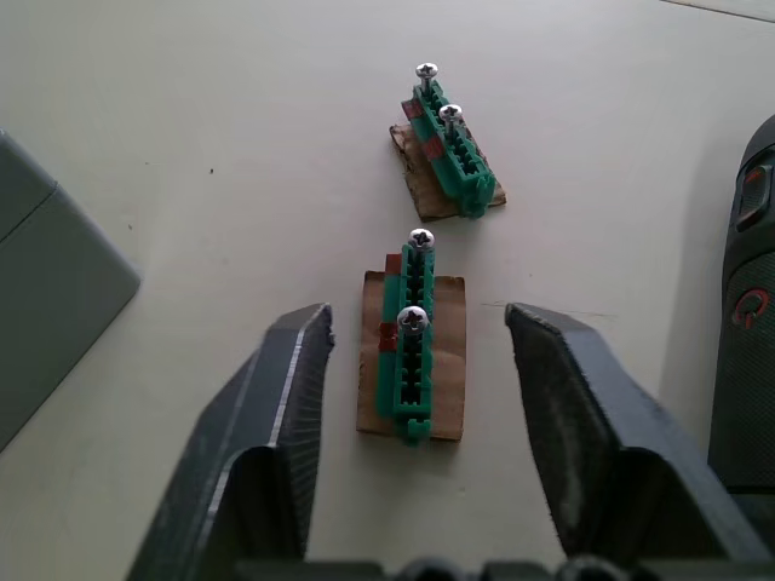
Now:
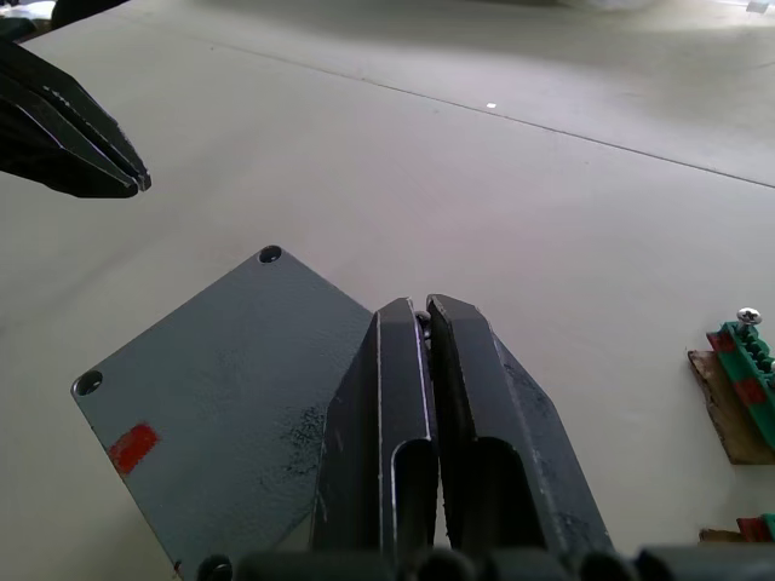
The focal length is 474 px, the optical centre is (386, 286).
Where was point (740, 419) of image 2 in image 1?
[433, 181]
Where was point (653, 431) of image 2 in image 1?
[353, 208]
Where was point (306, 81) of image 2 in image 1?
out of view
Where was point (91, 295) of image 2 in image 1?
out of view
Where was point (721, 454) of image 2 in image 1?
[413, 215]
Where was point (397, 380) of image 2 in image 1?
on the gripper
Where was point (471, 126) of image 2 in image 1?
out of view
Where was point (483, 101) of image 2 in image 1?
out of view
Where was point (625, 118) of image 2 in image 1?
out of view
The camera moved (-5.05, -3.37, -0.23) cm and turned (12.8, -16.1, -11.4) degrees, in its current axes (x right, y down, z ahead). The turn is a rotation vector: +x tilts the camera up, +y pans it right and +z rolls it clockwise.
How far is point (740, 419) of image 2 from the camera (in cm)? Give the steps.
Match in image 1: (433, 181)
Lens distortion: too large to triangulate
Depth by eye ≈ 14.2 cm
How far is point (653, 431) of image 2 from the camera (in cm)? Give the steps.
Match in image 1: (353, 208)
Lens distortion: small
Corrected for the turn = (353, 208) rotated by (-12.8, 16.1, 11.4) degrees = (493, 323)
Parallax in x = 493 − 653 = -160 px
Pixels from centre = 493 − 386 = 107 px
Depth = (focal length × move right − pixels from centre × move ahead) ÷ parallax = (474 × (-5.05) − 107 × (-0.23)) ÷ (-160) = (-2393.7 − (-24.61)) ÷ (-160) = -2369.09 ÷ (-160) = 14.8 cm
